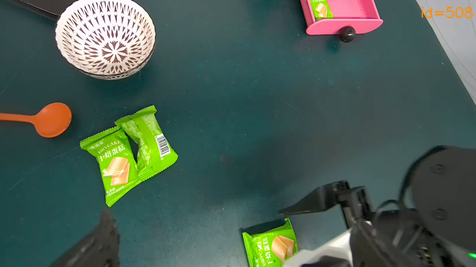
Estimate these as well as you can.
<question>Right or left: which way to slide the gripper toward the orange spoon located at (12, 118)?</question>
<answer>left</answer>
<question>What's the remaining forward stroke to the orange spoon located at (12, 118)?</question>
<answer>0.180 m</answer>
